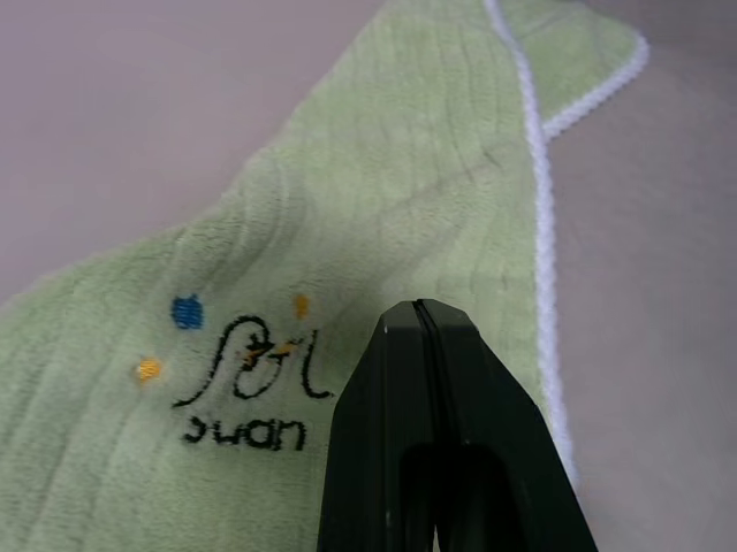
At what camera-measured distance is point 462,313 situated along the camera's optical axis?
0.083 meters

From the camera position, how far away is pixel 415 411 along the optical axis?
0.204 feet

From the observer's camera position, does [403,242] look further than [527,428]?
Yes

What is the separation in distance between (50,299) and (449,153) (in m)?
0.144

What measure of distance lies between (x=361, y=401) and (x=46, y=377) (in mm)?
87

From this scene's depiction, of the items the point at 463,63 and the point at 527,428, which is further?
the point at 463,63

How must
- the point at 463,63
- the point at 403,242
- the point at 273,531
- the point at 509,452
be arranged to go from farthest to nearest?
the point at 463,63
the point at 403,242
the point at 273,531
the point at 509,452

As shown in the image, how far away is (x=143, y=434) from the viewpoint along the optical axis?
0.366ft

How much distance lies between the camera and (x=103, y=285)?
0.385ft

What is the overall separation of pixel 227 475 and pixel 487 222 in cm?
11.8

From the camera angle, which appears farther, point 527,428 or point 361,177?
point 361,177

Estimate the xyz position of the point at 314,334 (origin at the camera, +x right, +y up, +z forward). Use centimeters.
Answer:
(-1.6, -1.6, 13.1)

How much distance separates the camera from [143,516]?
103mm

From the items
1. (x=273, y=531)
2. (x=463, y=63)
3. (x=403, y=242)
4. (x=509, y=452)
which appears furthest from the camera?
(x=463, y=63)

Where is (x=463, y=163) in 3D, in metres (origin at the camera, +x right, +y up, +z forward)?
(0.037, 0.045, 0.180)

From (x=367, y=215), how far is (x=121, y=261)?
75 millimetres

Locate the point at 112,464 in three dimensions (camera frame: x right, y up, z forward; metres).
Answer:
(-0.061, -0.044, 0.107)

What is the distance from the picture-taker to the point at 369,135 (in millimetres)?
185

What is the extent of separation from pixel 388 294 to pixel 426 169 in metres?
0.061

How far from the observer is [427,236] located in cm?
15.5

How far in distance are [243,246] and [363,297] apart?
0.125 feet

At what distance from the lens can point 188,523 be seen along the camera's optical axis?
10.4 cm

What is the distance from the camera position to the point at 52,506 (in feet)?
0.330
